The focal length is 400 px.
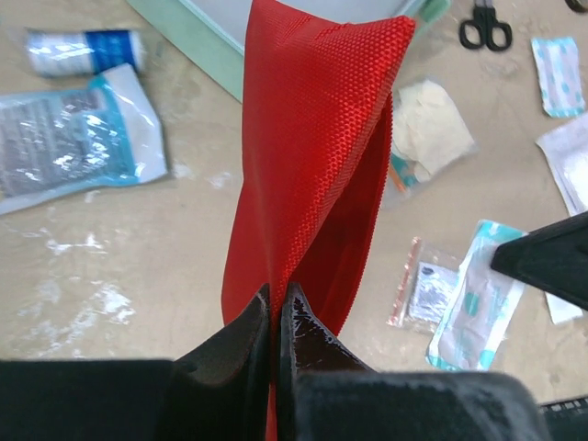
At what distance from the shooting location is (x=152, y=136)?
0.325 meters

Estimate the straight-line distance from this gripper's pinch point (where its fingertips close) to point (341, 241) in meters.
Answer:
0.031

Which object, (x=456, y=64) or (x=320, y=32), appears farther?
(x=456, y=64)

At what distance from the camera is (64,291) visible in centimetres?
31.9

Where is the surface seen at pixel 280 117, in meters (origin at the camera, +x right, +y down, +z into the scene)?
(-0.004, -0.031, 0.117)

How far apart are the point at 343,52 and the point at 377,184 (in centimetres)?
6.0

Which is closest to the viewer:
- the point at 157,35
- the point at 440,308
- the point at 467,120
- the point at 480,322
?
the point at 480,322

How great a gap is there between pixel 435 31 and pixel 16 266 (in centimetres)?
44.2

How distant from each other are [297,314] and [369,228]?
0.059 meters

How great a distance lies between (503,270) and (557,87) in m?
0.359

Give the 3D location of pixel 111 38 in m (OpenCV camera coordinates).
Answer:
(-0.142, -0.142, 0.310)

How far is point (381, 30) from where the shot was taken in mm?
90

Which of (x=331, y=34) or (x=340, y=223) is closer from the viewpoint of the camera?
(x=331, y=34)

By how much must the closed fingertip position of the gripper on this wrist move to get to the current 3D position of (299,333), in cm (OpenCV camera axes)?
(0.5, 0.1, -5.1)

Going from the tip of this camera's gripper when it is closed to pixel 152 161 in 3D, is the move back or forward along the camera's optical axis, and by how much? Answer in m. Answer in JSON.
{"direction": "forward", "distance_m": 0.177}

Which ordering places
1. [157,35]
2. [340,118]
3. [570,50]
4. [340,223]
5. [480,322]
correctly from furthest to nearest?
1. [570,50]
2. [157,35]
3. [480,322]
4. [340,223]
5. [340,118]

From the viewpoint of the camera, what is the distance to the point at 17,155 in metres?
0.305

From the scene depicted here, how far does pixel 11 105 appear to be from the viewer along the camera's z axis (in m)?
0.305

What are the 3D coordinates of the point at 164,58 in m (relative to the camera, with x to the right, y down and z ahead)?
(-0.112, -0.141, 0.346)

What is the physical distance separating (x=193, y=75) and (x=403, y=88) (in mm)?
200

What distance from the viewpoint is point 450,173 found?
0.396m

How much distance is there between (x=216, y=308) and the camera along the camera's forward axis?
34.1 centimetres

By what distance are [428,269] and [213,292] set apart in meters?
0.204

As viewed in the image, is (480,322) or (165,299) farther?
(165,299)

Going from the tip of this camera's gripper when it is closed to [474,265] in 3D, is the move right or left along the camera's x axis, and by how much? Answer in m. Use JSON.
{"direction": "right", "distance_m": 0.092}

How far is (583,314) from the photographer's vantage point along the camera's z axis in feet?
1.374

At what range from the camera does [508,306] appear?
0.611ft
